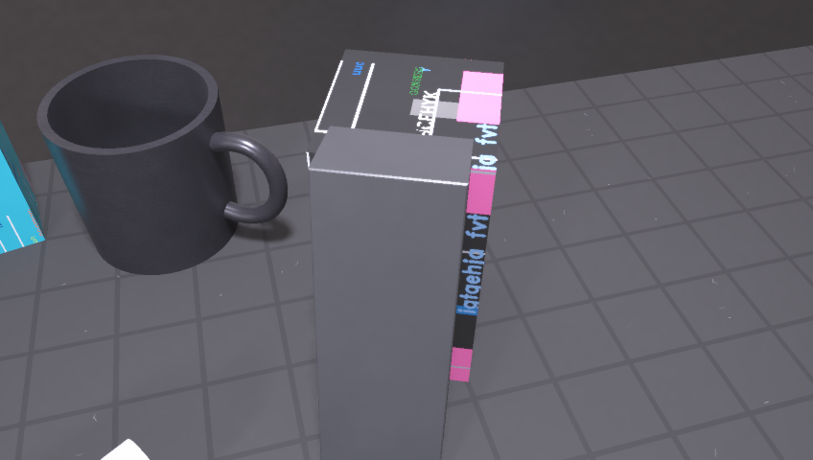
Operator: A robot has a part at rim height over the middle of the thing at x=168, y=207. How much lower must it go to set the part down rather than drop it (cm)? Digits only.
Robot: 8.4
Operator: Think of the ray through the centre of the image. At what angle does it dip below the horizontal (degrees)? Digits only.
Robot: 45
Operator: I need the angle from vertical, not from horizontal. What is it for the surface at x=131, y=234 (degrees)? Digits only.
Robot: 2
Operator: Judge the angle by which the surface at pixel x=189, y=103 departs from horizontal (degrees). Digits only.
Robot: 89
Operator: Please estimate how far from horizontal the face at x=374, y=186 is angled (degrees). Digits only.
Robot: 79
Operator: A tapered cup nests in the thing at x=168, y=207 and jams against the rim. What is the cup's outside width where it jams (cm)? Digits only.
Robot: 8.0
